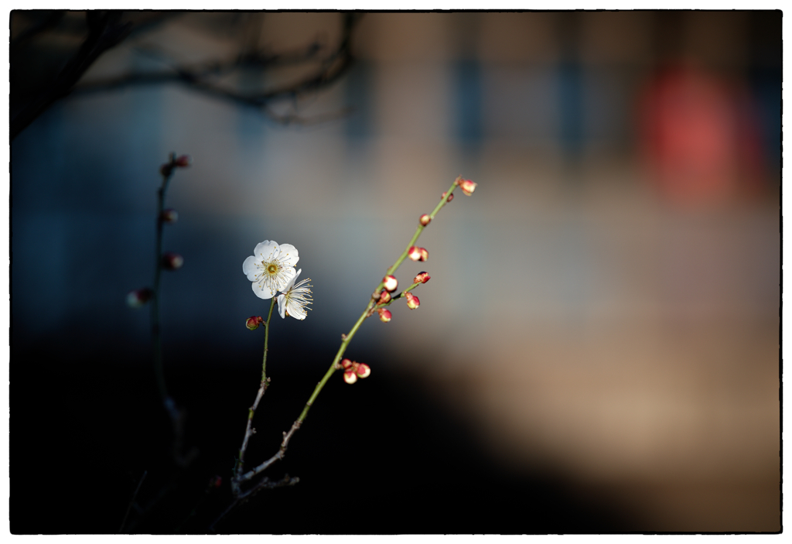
How much is the width of the green stem @ (370, 306)?
0.3 cm

